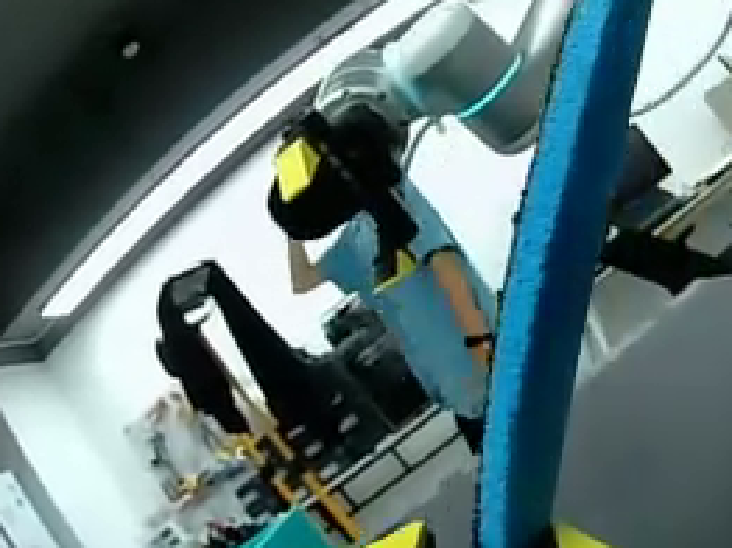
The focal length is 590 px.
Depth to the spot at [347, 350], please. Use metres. 2.839 m
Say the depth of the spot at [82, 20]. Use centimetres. 268.1 cm
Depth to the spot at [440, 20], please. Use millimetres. 561 mm
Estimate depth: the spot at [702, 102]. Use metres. 2.938 m
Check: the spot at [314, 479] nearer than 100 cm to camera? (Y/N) N
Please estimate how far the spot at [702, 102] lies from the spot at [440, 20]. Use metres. 3.110 m
